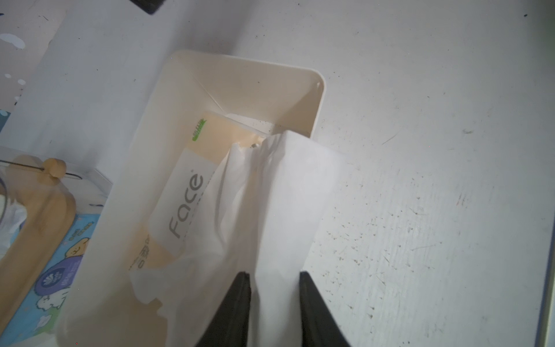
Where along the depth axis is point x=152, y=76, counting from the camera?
Around 28.4 cm.
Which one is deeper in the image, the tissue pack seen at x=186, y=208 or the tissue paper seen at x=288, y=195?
The tissue pack.
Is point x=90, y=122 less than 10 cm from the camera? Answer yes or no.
No.
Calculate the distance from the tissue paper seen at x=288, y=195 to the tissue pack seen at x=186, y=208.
Around 9.5 cm.
